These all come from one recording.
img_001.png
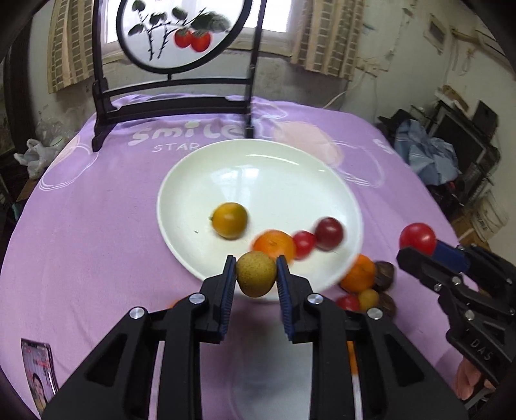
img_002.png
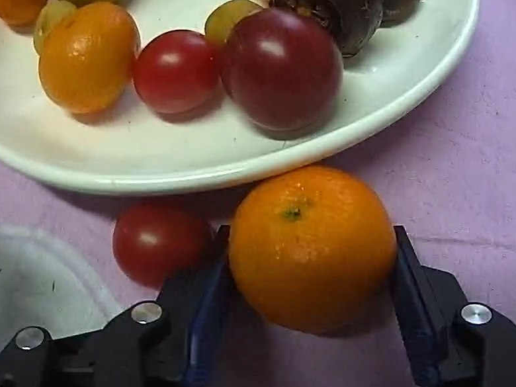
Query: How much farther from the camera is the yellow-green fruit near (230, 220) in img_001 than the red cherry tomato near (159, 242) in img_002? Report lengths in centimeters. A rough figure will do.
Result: 10 cm
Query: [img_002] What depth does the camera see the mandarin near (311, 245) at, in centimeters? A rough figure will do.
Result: 9 cm
